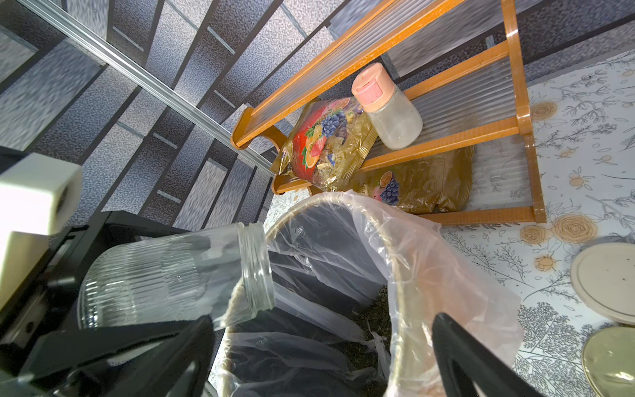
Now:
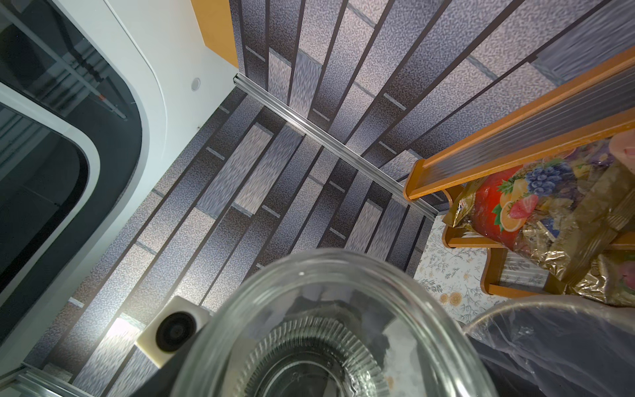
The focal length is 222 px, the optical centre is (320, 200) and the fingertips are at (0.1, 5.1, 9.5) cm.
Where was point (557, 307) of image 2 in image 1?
[313, 204]
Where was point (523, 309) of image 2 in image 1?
[296, 213]
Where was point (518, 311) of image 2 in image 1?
[293, 216]
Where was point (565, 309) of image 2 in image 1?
[317, 203]
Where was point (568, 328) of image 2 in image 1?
[323, 221]
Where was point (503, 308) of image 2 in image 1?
[285, 216]
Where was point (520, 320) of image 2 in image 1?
[295, 223]
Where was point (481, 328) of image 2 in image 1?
[272, 238]
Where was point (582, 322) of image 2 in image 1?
[328, 213]
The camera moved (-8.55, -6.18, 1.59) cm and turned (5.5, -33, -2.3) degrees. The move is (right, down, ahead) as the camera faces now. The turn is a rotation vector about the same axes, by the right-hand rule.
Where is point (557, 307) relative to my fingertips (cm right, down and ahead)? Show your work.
In image 1: (313, 204)
Lens distortion: small
With the camera's turn undone = (313, 204) rotated by (-5.5, 33, 2.3) degrees = (454, 231)
Parallax in x = 454 − 557 = -103 px
Pixels from centre = 454 − 320 = 134 px
Depth = (focal length × move right − pixels from centre × move ahead) ÷ parallax = (222 × (-8.55) − 134 × 1.59) ÷ (-103) = (-1898.1 − 213.06) ÷ (-103) = -2111.16 ÷ (-103) = 20.5 cm
Right of the camera ≈ 21.9 cm
Down from the camera ≈ 9.3 cm
Offset = (right, down, depth) − fingertips = (21.9, 9.3, 20.5) − (0.1, 5.1, 9.5) = (21.8, 4.2, 11.0) cm
Between the fingers? no
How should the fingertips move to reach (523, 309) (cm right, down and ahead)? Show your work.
In image 1: (296, 213)
Lens distortion: small
With the camera's turn undone = (296, 213) rotated by (-5.5, 33, 2.3) degrees = (432, 240)
Parallax in x = 432 − 523 = -91 px
Pixels from centre = 432 − 320 = 112 px
Depth = (focal length × move right − pixels from centre × move ahead) ÷ parallax = (222 × (-8.55) − 112 × 1.59) ÷ (-91) = (-1898.1 − 178.08) ÷ (-91) = -2076.18 ÷ (-91) = 22.8 cm
Right of the camera ≈ 20.8 cm
Down from the camera ≈ 10.5 cm
Offset = (right, down, depth) − fingertips = (20.8, 10.5, 22.8) − (0.1, 5.1, 9.5) = (20.7, 5.4, 13.3) cm
Between the fingers? no
